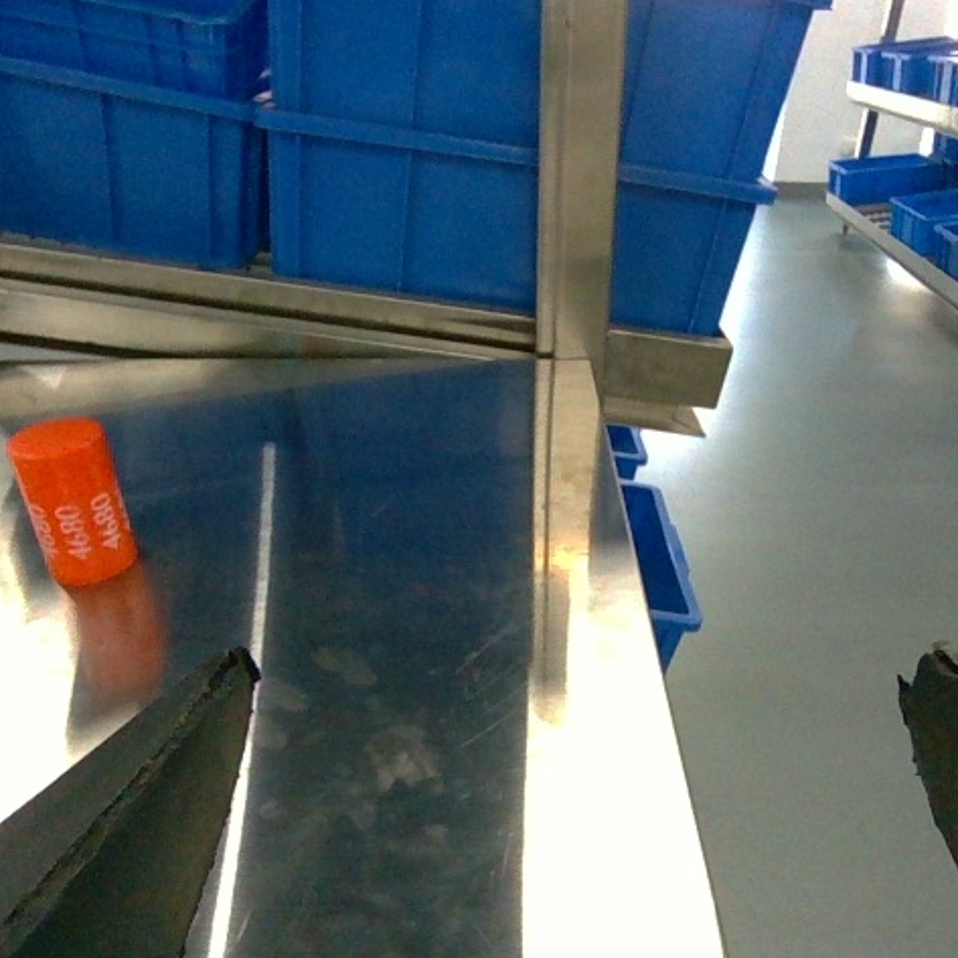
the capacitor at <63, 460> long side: 9.1 cm
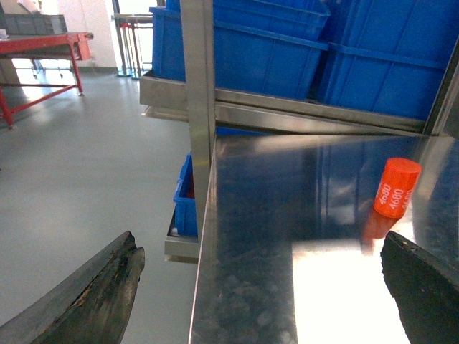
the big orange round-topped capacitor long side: 9.1 cm
